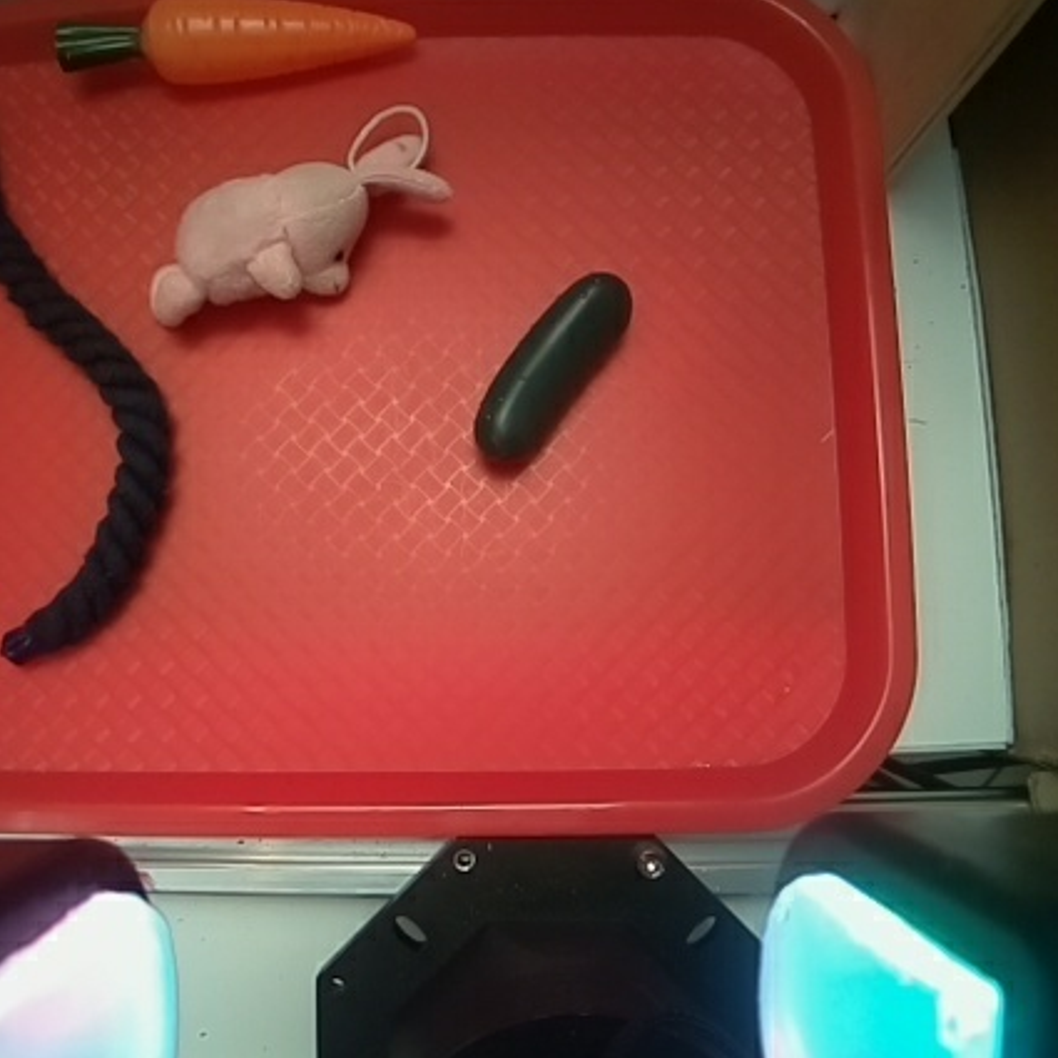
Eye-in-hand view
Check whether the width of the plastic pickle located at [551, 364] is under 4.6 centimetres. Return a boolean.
True
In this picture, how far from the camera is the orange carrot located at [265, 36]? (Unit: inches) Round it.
11
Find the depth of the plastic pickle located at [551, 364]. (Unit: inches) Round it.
11
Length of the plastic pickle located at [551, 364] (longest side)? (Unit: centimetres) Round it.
8
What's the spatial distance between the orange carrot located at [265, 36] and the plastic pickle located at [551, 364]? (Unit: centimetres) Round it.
17
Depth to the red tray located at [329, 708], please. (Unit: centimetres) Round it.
29
